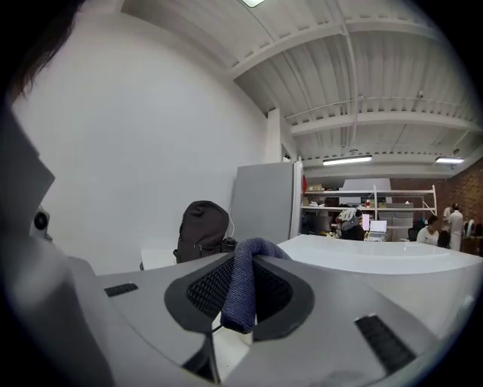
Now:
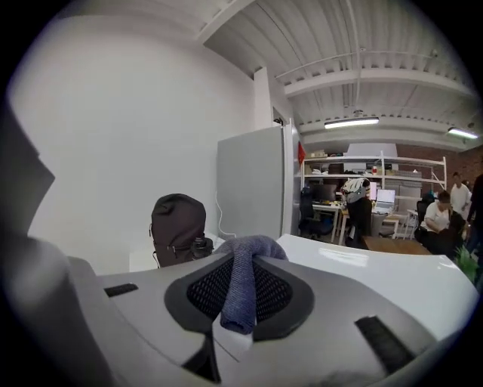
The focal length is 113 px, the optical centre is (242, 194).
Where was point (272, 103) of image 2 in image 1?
[281, 139]
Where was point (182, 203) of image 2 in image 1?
[211, 209]
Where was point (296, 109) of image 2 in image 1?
[299, 147]
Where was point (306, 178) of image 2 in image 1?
[303, 209]
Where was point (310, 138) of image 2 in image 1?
[309, 173]
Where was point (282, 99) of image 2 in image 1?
[289, 137]
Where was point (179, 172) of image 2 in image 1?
[203, 186]
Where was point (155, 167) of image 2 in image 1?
[185, 176]
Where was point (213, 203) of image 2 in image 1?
hidden
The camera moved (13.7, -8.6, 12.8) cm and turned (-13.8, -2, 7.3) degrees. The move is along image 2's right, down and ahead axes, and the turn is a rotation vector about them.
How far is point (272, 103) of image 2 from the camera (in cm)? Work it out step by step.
In image 1: (281, 139)
Lens distortion: too large to triangulate
Depth by eye ≈ 119.1 cm
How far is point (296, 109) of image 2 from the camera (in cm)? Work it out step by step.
In image 1: (299, 147)
Lens distortion: too large to triangulate
Depth by eye ≈ 214.4 cm
